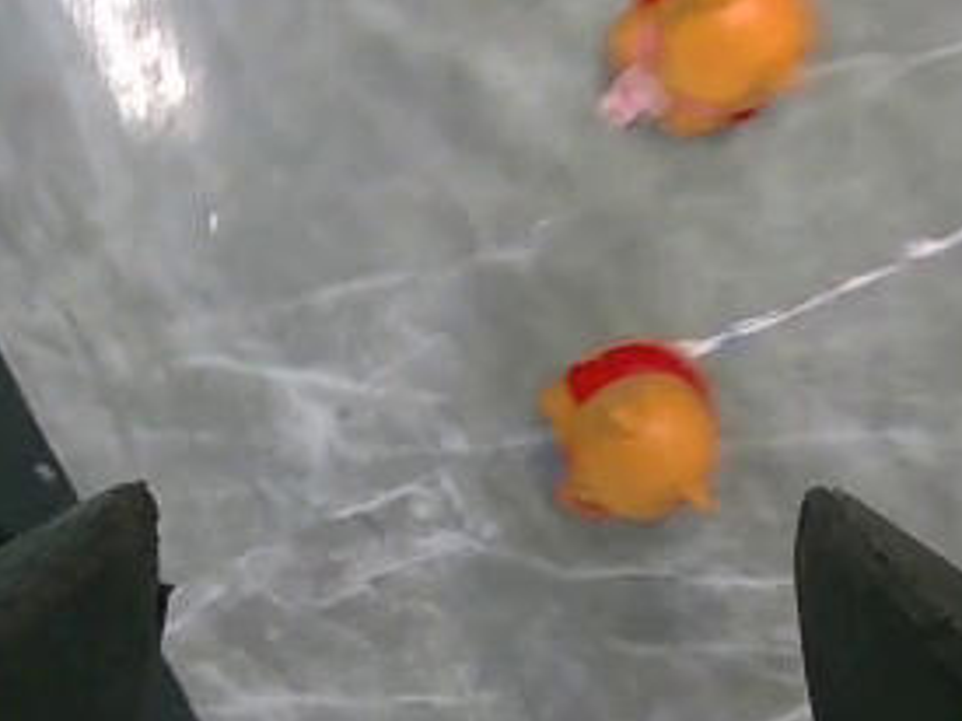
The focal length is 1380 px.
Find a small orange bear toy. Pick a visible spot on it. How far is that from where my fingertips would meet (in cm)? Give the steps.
Where the fingertips would meet: at (475, 526), depth ≈ 14.9 cm
Small orange bear toy: at (631, 411), depth ≈ 22.5 cm
Forward = object depth − fingertip depth = 22.5 − 14.9 = 7.6 cm
Right of the fingertips ≈ 2.3 cm
Down from the fingertips ≈ -0.9 cm
Total distance = √(forward² + right² + down²) = √(7.6² + 2.3² + (-0.9)²) = 8.0 cm
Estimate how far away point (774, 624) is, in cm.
27.9
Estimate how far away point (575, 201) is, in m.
0.260
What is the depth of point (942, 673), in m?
0.096
